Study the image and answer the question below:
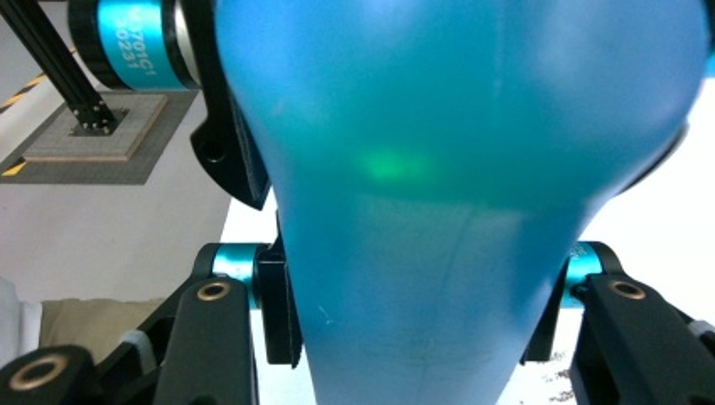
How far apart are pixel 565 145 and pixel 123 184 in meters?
1.657

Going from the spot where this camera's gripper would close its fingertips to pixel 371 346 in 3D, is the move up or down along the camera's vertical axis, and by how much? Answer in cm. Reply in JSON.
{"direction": "down", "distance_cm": 2.1}

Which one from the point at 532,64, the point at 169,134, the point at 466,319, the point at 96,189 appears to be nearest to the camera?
the point at 532,64

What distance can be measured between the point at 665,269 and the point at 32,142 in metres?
2.112

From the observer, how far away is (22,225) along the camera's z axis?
128.9cm

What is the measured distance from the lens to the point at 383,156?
0.142ft

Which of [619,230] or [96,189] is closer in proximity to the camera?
[619,230]

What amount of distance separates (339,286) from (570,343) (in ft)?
0.768

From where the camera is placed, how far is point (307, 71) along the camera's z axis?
0.041 metres

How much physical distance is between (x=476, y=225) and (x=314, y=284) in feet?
0.101

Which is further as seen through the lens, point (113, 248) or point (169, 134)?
point (169, 134)

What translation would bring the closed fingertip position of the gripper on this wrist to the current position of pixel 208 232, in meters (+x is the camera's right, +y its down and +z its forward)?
(-0.514, 0.096, 1.130)

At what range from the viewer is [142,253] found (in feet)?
3.901

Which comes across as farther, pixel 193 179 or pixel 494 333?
pixel 193 179

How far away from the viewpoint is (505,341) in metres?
0.071

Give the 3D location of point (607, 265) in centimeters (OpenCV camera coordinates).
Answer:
(5.7, 1.4, 8.2)

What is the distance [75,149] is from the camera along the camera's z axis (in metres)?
1.534

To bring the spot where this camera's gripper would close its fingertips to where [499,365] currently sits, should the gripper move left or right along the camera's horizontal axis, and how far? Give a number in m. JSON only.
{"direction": "right", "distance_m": 0.022}

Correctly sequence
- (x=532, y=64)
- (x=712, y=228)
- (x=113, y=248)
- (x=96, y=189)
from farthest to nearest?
1. (x=96, y=189)
2. (x=113, y=248)
3. (x=712, y=228)
4. (x=532, y=64)

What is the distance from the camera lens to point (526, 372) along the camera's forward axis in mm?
223

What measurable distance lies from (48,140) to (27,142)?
0.297 feet

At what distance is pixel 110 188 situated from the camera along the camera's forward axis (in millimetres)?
1402

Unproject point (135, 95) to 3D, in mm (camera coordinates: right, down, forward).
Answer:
(-1099, -530, 1809)

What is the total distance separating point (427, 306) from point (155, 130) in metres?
1.858

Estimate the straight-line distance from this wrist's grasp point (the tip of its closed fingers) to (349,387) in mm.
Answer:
47

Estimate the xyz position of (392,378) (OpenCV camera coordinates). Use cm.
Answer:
(0.7, 3.7, 7.7)

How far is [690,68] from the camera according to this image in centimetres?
4.2
